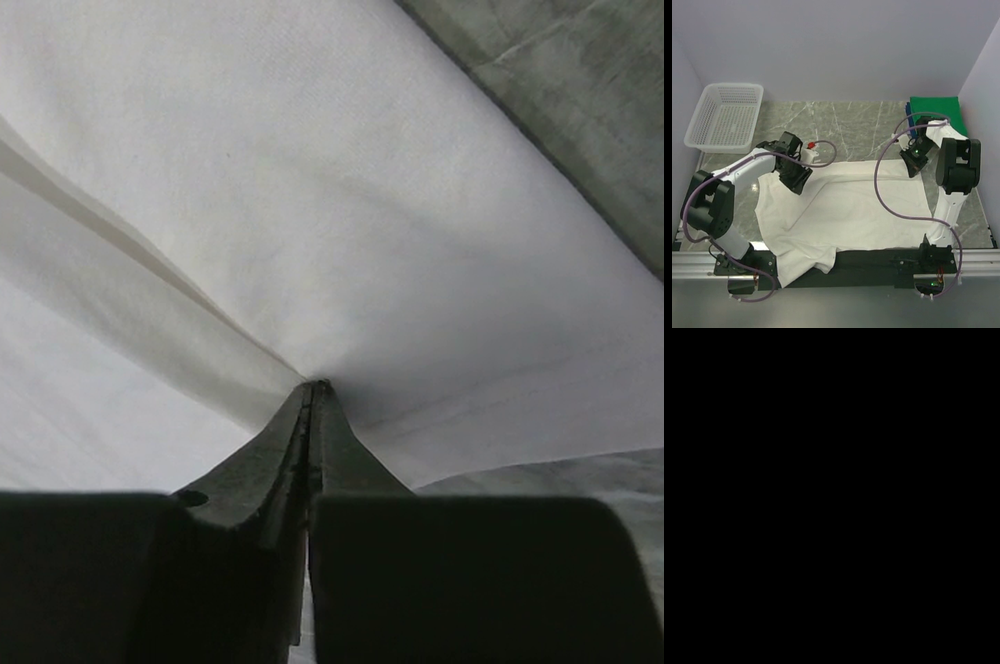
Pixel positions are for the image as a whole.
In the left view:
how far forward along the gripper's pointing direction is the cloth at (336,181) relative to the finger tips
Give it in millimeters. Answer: Around 9 mm
